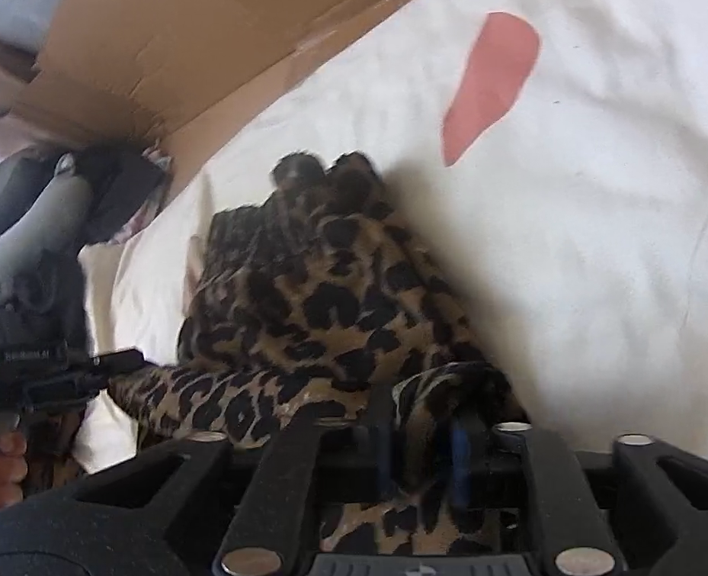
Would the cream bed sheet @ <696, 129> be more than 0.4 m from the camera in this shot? no
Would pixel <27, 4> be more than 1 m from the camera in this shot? no
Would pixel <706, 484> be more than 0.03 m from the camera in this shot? yes
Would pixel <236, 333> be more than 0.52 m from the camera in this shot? no
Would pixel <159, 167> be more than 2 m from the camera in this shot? no
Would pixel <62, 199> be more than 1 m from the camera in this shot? no
